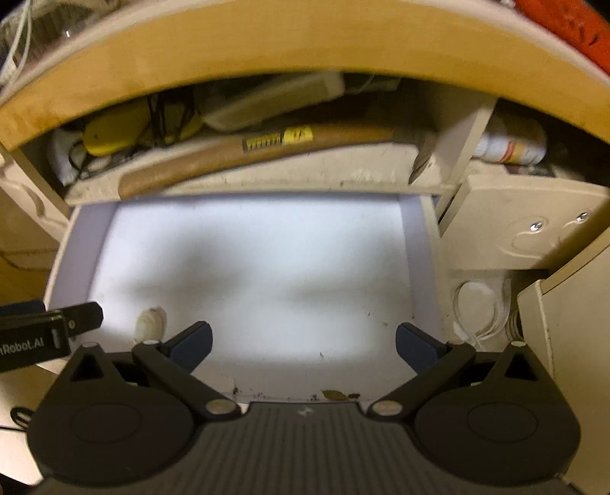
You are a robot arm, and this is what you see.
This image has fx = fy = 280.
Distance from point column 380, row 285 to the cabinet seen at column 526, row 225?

0.177 m.

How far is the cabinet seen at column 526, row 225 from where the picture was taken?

0.230 m.

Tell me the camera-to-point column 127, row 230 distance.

0.334 m.

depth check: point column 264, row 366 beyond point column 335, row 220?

No.

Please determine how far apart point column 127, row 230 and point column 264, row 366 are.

0.258 m.

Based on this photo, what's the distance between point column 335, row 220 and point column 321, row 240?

0.031 m.

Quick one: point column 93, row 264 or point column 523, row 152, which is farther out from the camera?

Point column 93, row 264.

